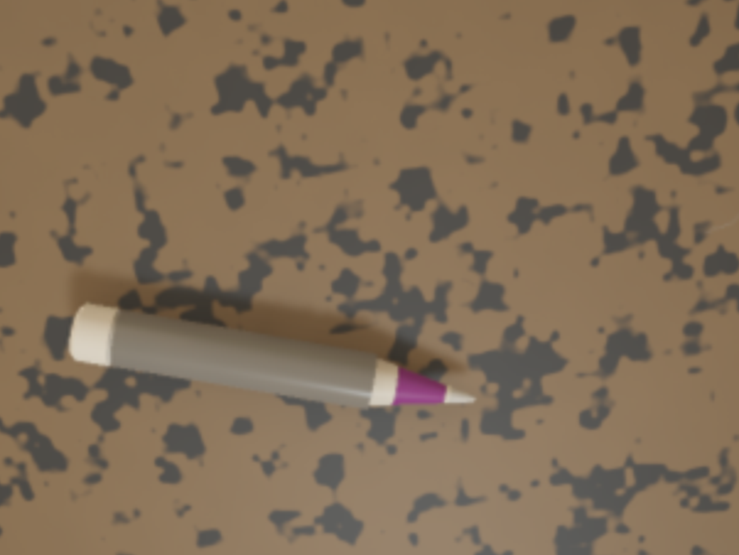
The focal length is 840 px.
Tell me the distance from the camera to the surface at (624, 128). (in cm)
18.9 cm.
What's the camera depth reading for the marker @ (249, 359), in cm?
18.6 cm.
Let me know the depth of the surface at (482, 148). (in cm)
18.9 cm.
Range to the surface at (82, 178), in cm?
18.7 cm.
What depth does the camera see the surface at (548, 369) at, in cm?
20.3 cm.
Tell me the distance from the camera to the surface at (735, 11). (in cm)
18.3 cm.
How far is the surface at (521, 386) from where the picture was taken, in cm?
20.4 cm.
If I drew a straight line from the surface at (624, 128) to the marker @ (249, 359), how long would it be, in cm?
9.8 cm.
